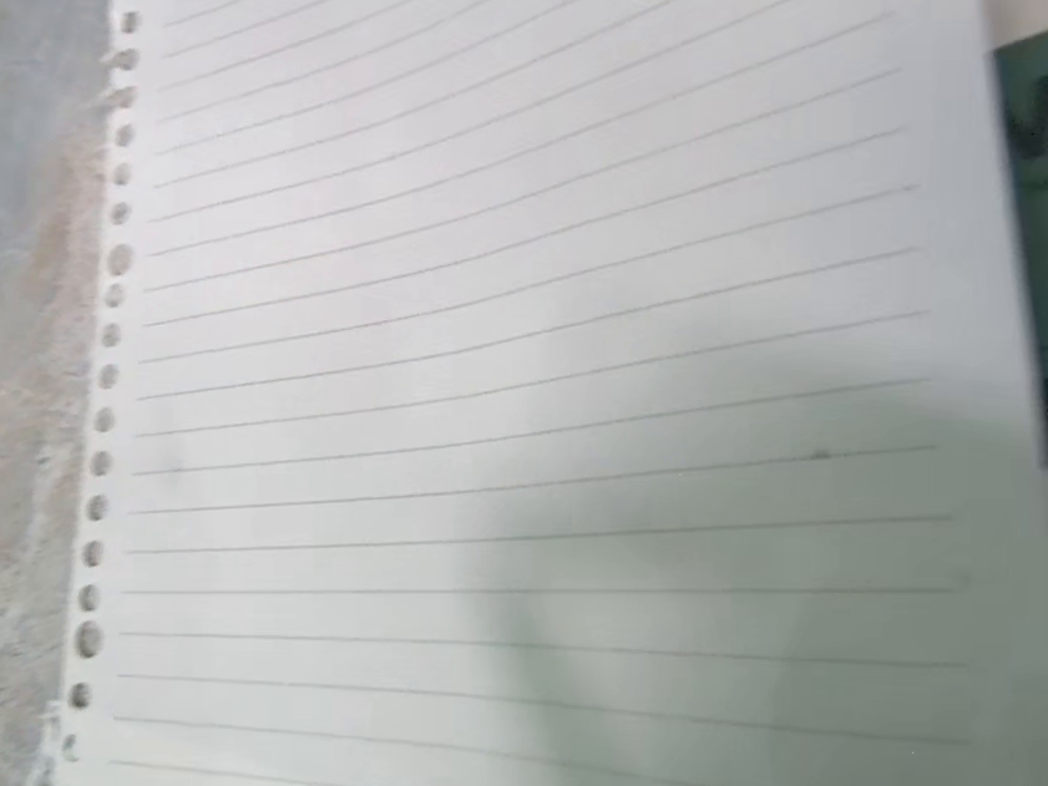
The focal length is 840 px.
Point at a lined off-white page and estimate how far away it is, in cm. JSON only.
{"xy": [566, 530], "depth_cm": 14.2}
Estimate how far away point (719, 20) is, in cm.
14.4
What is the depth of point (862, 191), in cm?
12.9
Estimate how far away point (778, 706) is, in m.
0.12
